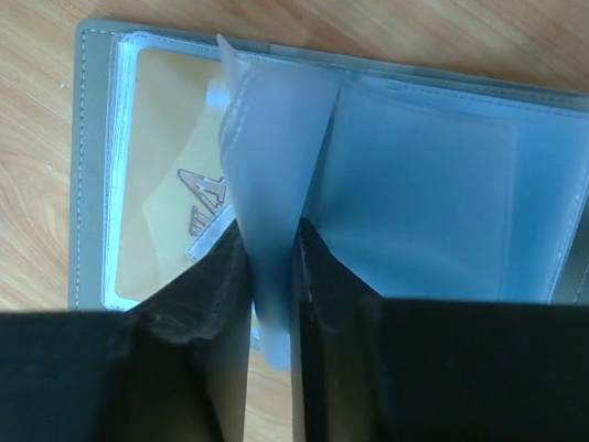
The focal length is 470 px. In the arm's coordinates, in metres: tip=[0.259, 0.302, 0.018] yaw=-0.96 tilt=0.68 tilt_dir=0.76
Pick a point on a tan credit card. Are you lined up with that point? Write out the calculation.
Tan credit card: pixel (174, 189)
Going straight down, the gripper lands at: (253, 225)
Error right in the picture ~ -0.024 m
Error up in the picture ~ 0.012 m
Picture right, in the arm's axes = (cos(yaw), sin(yaw)) = (cos(-0.96), sin(-0.96)) = (0.574, -0.819)
Picture up, in the arm's axes = (-sin(yaw), cos(yaw)) = (0.819, 0.574)
Move = error right * picture right + error up * picture up = -0.024 * (0.574, -0.819) + 0.012 * (0.819, 0.574) = (-0.004, 0.027) m
Target = tip + move = (0.259, 0.302) + (-0.004, 0.027) = (0.255, 0.329) m
Distance to move = sqrt((-0.004)**2 + 0.027**2) = 0.027 m
Lined up (within 0.02 m)? 0.027 >= 0.02, so no
